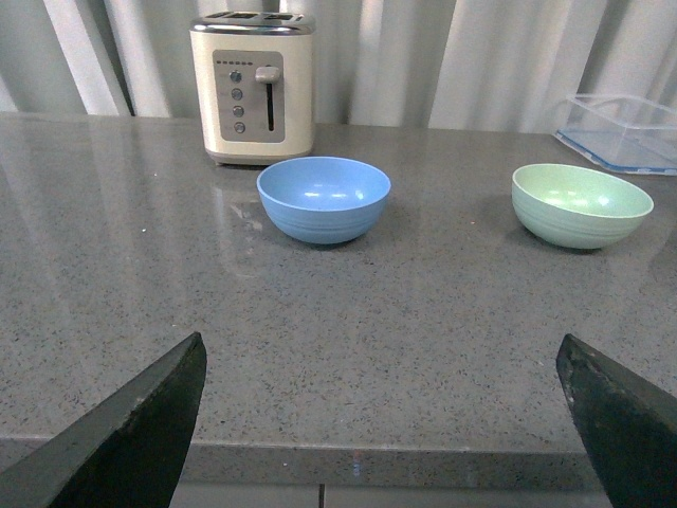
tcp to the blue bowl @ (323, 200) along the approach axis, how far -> Approx. 37.5 centimetres.
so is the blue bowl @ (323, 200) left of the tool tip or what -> yes
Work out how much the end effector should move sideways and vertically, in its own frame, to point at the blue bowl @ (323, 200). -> Left: 2.6 centimetres and down: 11.3 centimetres.
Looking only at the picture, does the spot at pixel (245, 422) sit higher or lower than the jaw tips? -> Lower.
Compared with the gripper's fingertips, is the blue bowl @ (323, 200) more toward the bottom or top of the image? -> Top.
